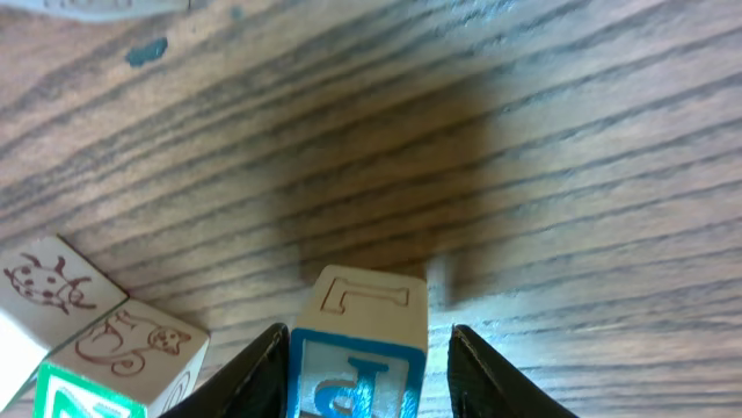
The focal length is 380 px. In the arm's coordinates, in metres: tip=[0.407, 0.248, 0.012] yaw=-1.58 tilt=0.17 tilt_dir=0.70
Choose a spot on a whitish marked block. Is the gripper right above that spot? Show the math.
Whitish marked block: pixel (58, 295)
Going straight down, the gripper lands at: (367, 345)
Gap right in the picture: about -0.088 m
Gap up in the picture: about 0.006 m
Picture right, in the arm's axes = (cos(yaw), sin(yaw)) = (cos(-1.58), sin(-1.58)) = (-0.009, -1.000)
Picture up, in the arm's axes = (-sin(yaw), cos(yaw)) = (1.000, -0.009)
Move = gap right * picture right + gap up * picture up = -0.088 * (-0.009, -1.000) + 0.006 * (1.000, -0.009) = (0.007, 0.088) m
New position = tip + move = (0.407, 0.248) + (0.007, 0.088) = (0.414, 0.336) m
Distance to move = sqrt(0.007^2 + 0.088^2) = 0.088 m
Lined up (within 0.02 m)? 0.088 >= 0.02, so no
